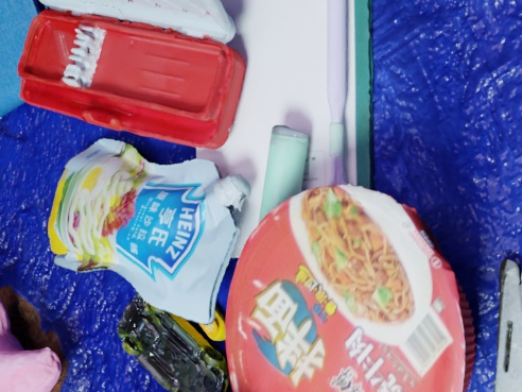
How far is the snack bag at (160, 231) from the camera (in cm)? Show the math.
Edge pixels: (55, 194), (234, 247)
Actual size: about 13.8 cm
Apparent size = sqrt((234 - 55)^2 + (247 - 194)^2) = 187 px
Focal length: about 970 px
Distance from the camera = focal length * actual size / apparent size = 970 * 13.8 / 187 = 71.6 cm
